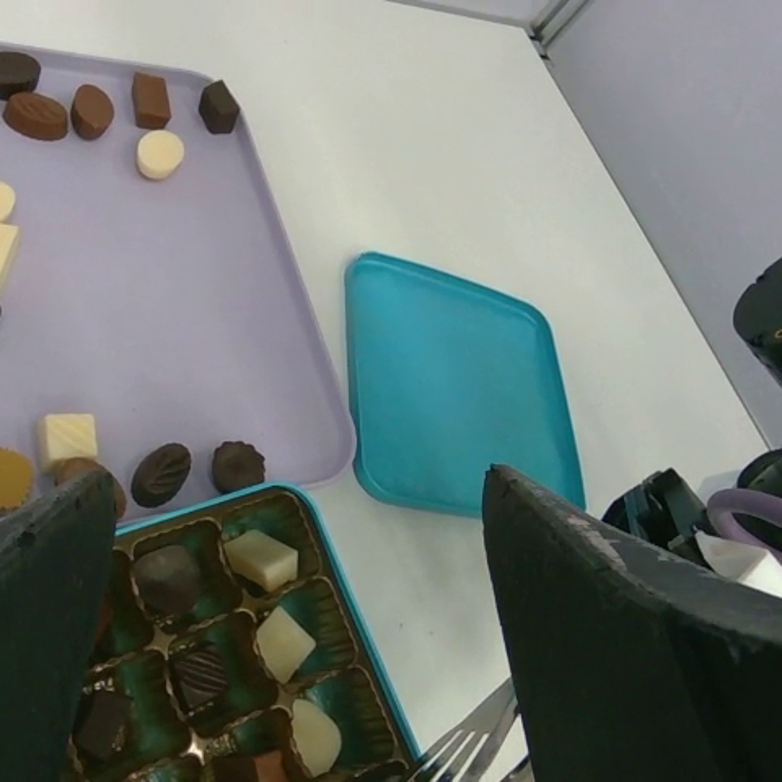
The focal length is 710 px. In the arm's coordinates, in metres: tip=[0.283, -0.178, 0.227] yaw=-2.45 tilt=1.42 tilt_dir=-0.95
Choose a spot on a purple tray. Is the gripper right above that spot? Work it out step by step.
Purple tray: at (153, 334)
Where the gripper would land: (92, 649)
Gap right in the image ≈ 0.009 m
Gap up in the image ≈ 0.169 m
Image right, in the arm's axes = (cos(yaw), sin(yaw)) = (cos(-2.45), sin(-2.45)) = (-0.770, -0.638)
Image up, in the arm's axes = (-sin(yaw), cos(yaw)) = (0.638, -0.770)
Move = gap right × image right + gap up × image up = 0.009 × (-0.770, -0.638) + 0.169 × (0.638, -0.770) = (0.101, -0.136) m
New position = tip + move = (0.283, -0.178) + (0.101, -0.136) = (0.384, -0.314) m
Length of the move = √(0.101² + (-0.136)²) = 0.169 m
Lined up (within 0.02 m)? 0.169 ≥ 0.02, so no
